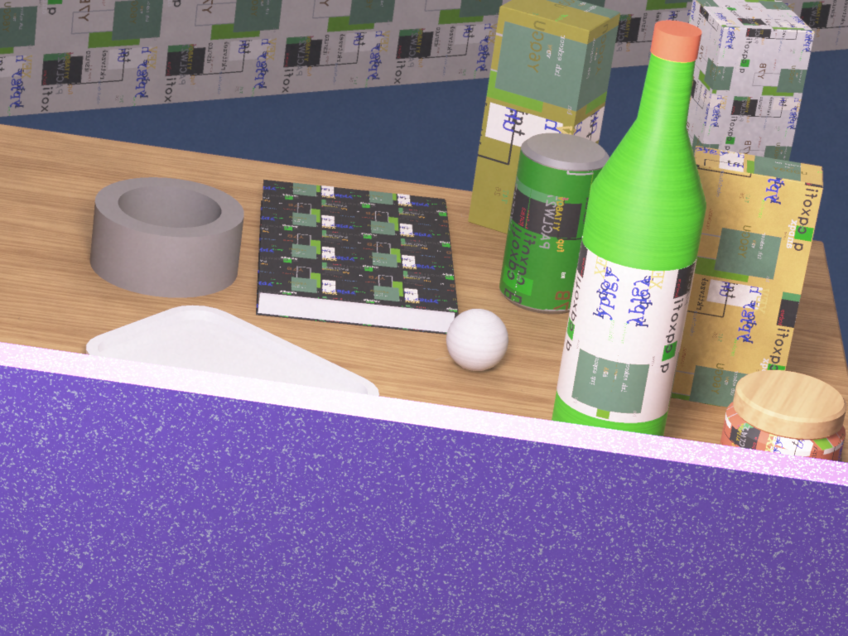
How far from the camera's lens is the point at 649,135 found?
175.9cm

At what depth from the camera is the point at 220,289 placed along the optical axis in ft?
6.626

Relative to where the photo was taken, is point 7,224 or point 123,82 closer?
point 7,224

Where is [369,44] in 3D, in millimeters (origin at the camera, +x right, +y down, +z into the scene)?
(-101, -510, 5160)

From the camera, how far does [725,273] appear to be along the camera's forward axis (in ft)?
6.271

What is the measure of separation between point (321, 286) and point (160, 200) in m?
0.151

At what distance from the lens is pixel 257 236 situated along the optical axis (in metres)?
2.119

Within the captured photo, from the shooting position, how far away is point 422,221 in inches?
84.22

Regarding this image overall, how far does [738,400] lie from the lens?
1.696m

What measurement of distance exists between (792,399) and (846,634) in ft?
1.865

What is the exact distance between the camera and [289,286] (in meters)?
1.998

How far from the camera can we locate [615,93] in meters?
5.347

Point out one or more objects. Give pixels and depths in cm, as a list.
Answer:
- ball (477, 339): 192.7 cm
- can (548, 220): 202.3 cm

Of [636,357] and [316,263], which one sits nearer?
[636,357]

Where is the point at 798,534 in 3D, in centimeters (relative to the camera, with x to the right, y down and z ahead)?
(15.1, 8.7, 111.6)

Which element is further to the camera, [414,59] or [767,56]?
[414,59]

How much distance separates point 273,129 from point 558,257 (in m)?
2.942

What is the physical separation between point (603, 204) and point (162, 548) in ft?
2.278
